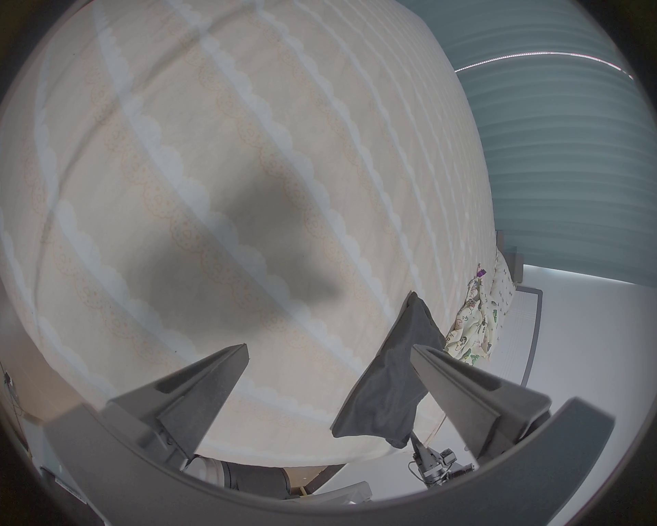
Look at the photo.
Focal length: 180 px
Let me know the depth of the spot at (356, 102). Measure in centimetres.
That's 14.7 centimetres.
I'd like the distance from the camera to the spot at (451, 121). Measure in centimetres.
Somewhere near 32.5 centimetres.
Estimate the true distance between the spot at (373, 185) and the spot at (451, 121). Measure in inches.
I'd say 16.7 inches.
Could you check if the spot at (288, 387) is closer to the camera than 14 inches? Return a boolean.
True
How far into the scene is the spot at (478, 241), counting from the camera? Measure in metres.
0.531 metres from the camera.
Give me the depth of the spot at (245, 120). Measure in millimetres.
Estimated at 96 millimetres.
